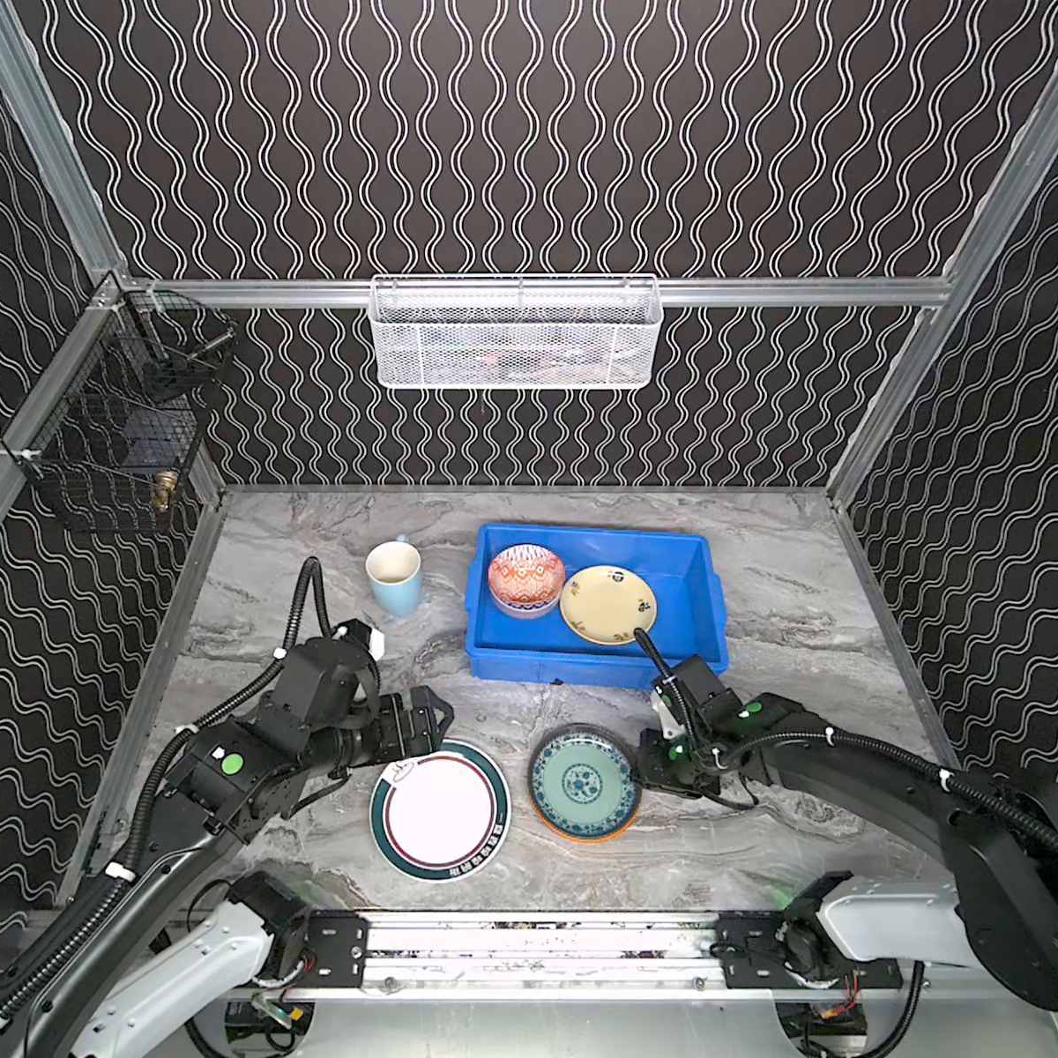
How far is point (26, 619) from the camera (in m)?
0.77
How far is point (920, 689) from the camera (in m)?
1.03
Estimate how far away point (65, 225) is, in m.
0.86
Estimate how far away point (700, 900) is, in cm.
79.6
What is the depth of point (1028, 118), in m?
0.79
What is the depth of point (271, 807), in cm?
50.9
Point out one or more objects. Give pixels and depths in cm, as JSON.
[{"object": "orange patterned ceramic bowl", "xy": [522, 576], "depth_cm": 104.6}, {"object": "lavender ceramic bowl", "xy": [515, 611], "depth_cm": 97.8}, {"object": "metal base rail", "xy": [383, 955], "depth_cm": 76.8}, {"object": "black wire basket", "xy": [116, 455], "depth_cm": 95.6}, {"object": "white wire mesh basket", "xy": [533, 318], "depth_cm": 60.4}]
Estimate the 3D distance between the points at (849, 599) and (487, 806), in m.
0.68
